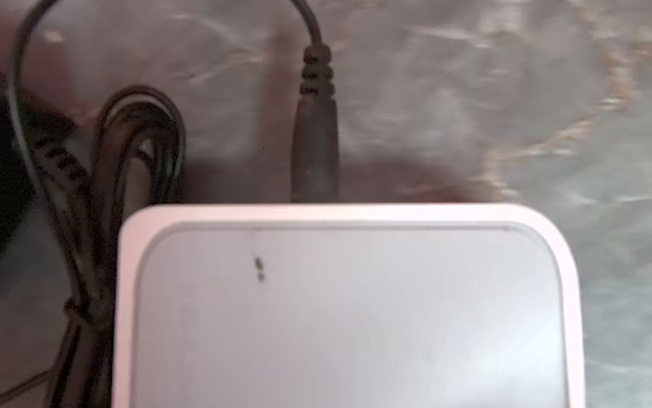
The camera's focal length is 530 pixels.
Distance between the surface at (54, 55) and the surface at (61, 43) please
Use millimetres. Format: JSON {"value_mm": 3}
So is the surface at (35, 295) further from the camera than 200 mm, would you say? Format: JSON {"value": false}
What's the depth to the surface at (496, 157), in millimetres? Format: JSON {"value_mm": 105}
Relative to the camera, is the surface at (54, 55) nearer than the surface at (445, 340)? Format: JSON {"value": false}
How far does the surface at (215, 132) sit from the surface at (35, 295), in millimetres? Format: JSON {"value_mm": 50}
Give the depth of the surface at (61, 43) relative to the camera. Use millimetres. Format: JSON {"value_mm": 119}
